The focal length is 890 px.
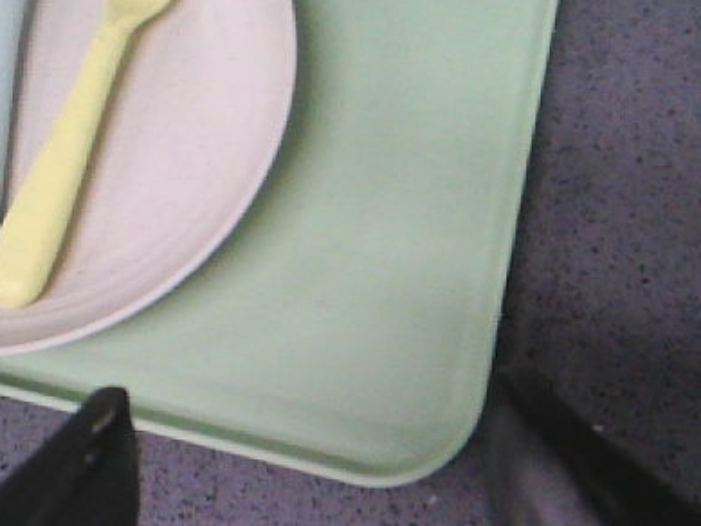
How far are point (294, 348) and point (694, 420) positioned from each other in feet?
0.427

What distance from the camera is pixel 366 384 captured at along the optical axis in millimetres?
294

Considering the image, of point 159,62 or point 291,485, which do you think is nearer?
point 291,485

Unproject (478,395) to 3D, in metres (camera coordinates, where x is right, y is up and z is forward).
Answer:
(0.040, -0.041, 0.284)

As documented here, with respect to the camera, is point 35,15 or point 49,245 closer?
point 49,245

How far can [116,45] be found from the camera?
306mm

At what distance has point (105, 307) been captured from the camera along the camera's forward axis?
0.908 ft

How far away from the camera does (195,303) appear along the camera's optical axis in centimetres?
29.9

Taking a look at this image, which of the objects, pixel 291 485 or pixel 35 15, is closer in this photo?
pixel 291 485

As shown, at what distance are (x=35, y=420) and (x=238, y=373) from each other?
0.226ft

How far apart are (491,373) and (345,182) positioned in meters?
0.081

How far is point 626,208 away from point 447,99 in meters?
0.071

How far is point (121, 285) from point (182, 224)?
0.029m

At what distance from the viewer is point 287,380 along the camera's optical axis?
0.294 m

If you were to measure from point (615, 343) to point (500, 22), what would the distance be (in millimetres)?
119

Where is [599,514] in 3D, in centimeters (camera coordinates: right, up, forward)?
(2.2, -2.2, 8.2)

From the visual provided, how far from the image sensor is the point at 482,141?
31.0 centimetres

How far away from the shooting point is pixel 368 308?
299 millimetres

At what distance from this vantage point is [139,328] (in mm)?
297

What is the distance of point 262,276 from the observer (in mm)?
301

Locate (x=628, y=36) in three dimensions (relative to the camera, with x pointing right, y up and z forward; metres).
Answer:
(0.099, 0.081, 0.321)
